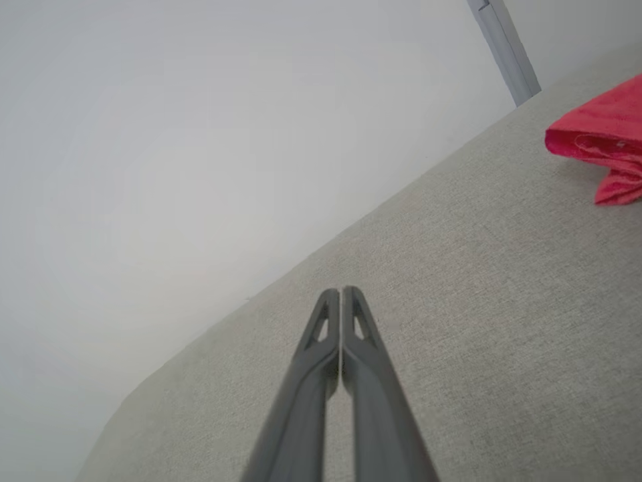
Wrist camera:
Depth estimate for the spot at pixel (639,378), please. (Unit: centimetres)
14.2 centimetres

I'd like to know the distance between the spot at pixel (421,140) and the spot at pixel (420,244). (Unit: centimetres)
33.1 centimetres

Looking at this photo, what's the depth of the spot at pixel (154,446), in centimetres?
39.9 centimetres

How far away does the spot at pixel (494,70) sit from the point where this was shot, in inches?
20.9 inches

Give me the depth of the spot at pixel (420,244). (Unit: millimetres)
307 millimetres

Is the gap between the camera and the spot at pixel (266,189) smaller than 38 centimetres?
no

